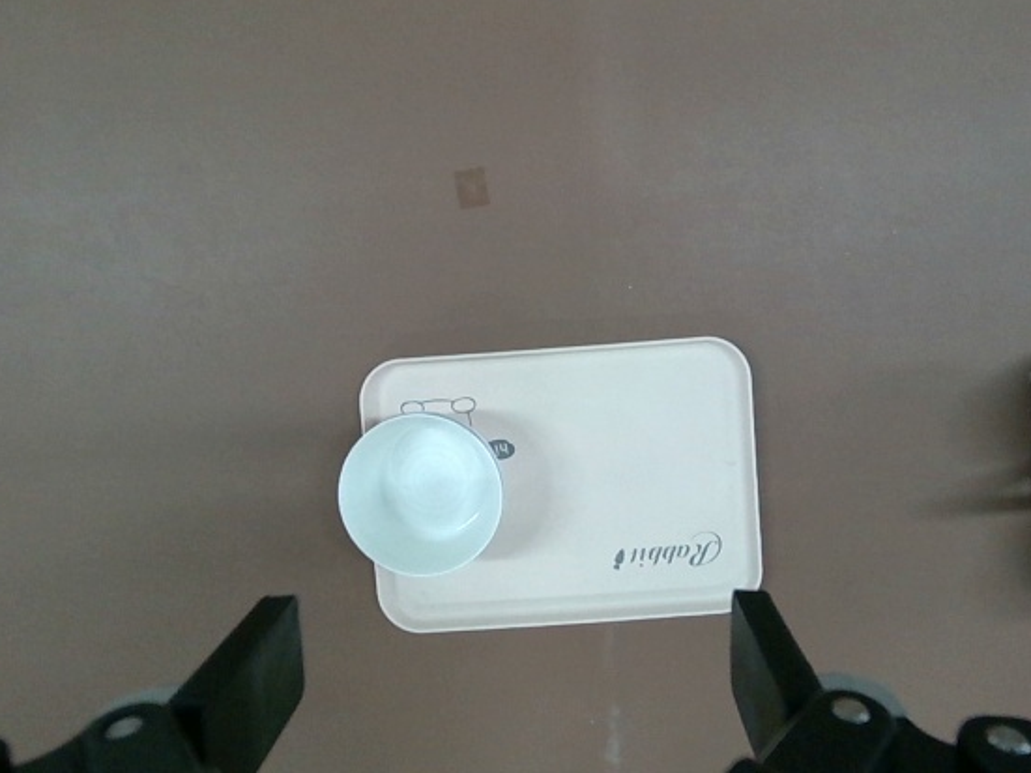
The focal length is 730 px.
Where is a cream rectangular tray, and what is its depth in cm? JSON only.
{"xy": [624, 444], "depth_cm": 57.4}
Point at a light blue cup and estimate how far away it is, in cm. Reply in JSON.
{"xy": [420, 481], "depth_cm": 56.3}
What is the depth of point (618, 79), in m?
0.561
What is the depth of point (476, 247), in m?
0.571
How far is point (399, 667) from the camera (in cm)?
59.0
